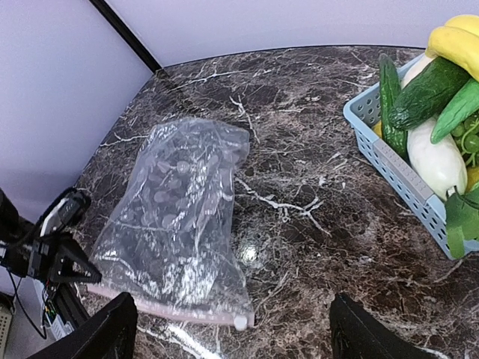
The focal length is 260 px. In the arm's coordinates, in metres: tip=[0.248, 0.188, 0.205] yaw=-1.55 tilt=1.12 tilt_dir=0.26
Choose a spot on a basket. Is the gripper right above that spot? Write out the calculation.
Basket: at (361, 111)
Where the gripper would land: (316, 322)
Offset right in the picture ≈ 0.106 m
Offset up in the picture ≈ 0.214 m
Picture right, in the arm's axes = (cos(yaw), sin(yaw)) = (cos(-1.55), sin(-1.55)) = (0.021, -1.000)
Picture up, in the arm's axes = (-sin(yaw), cos(yaw)) = (1.000, 0.021)
Move = offset right × picture right + offset up × picture up = 0.106 × (0.021, -1.000) + 0.214 × (1.000, 0.021) = (0.216, -0.102) m
Goal = tip + move = (0.248, 0.188) + (0.216, -0.102) = (0.464, 0.086) m
Length of the move = √(0.216² + (-0.102)²) = 0.239 m
Lined up (within 0.02 m)? 0.239 ≥ 0.02, so no
